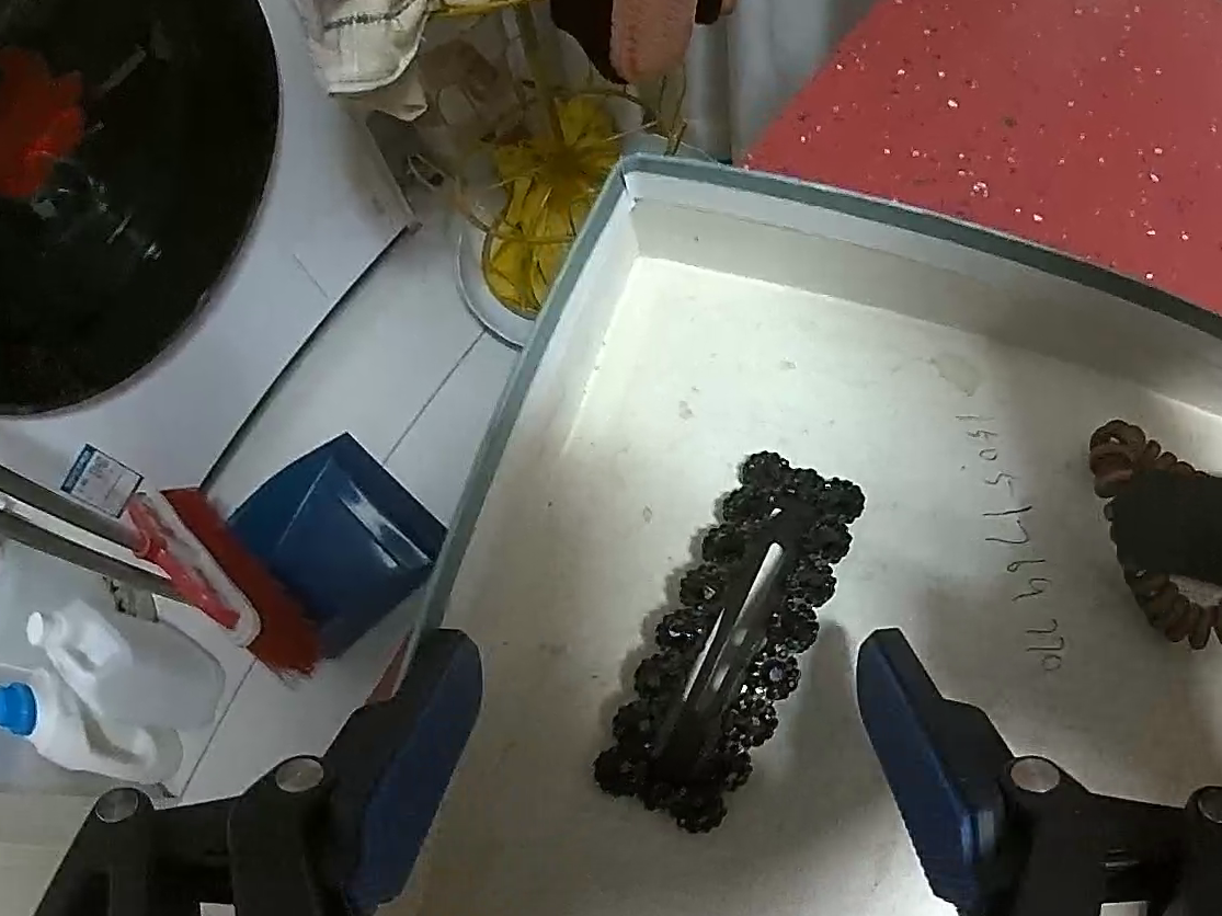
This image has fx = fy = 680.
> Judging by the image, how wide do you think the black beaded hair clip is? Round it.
about 3 cm
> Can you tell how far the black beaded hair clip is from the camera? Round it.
about 13 cm
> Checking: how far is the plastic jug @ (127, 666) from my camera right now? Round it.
about 54 cm
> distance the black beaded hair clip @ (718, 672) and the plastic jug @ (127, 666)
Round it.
about 74 cm
